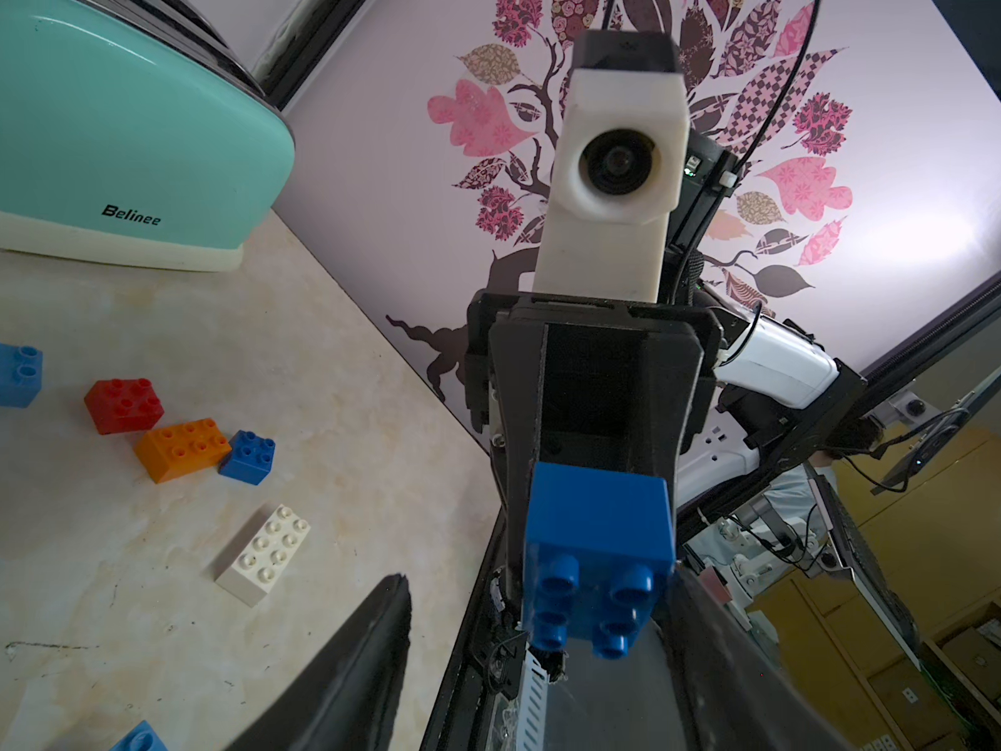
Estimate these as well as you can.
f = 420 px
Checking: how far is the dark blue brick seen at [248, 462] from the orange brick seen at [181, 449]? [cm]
4.8

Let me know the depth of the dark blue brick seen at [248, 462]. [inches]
13.6

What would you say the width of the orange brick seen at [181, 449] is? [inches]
1.3

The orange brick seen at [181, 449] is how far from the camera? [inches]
12.1

